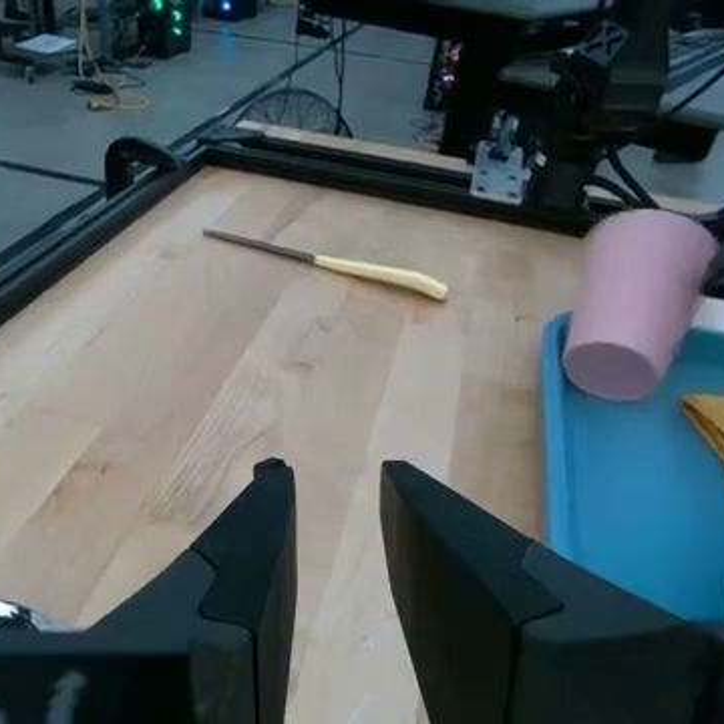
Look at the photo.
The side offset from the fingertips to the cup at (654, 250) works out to 21.5 centimeters right.
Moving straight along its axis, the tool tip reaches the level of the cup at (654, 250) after 28.8 centimeters.
